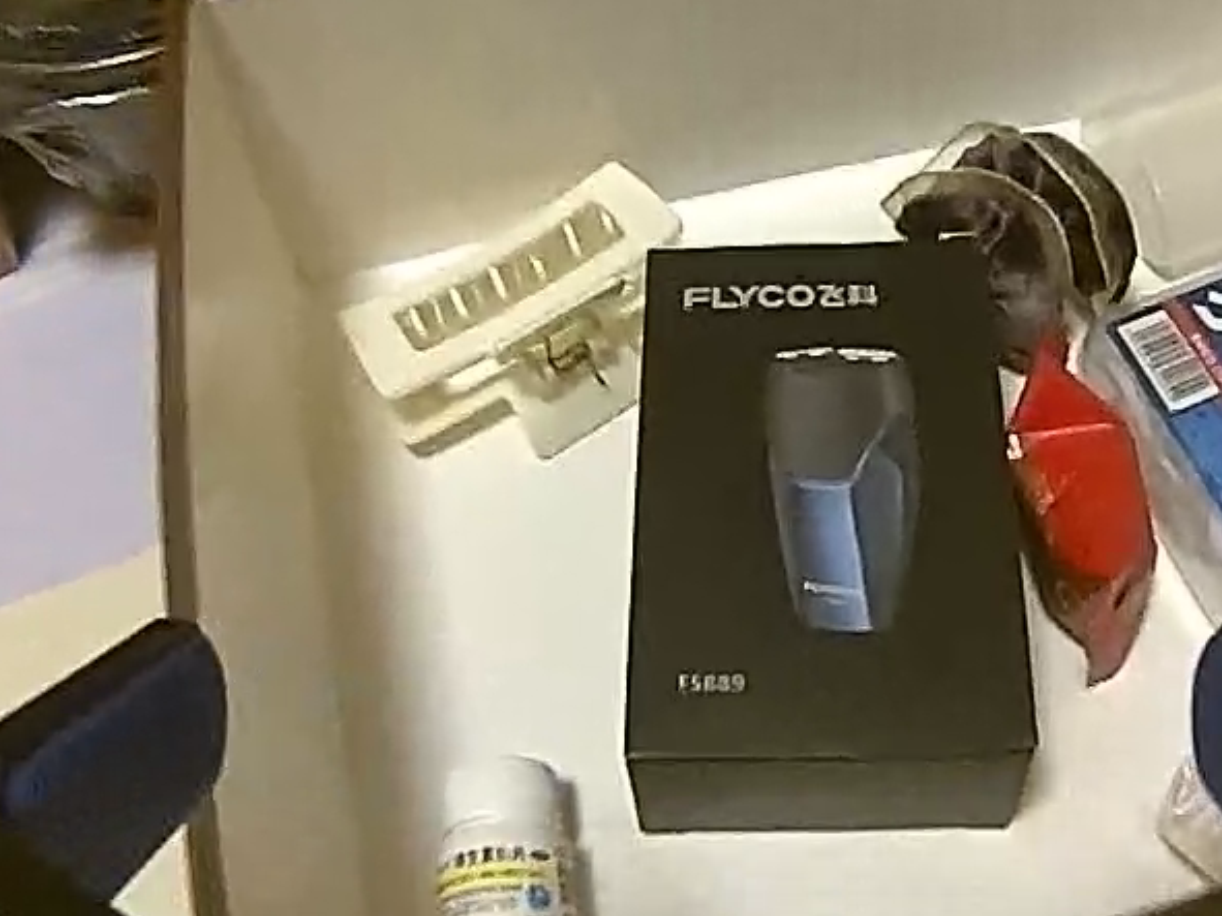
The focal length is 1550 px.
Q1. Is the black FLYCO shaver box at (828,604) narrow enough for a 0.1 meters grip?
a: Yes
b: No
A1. a: Yes

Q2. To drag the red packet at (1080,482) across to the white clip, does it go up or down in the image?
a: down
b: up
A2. b: up

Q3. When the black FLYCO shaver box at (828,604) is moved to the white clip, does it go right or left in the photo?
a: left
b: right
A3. a: left

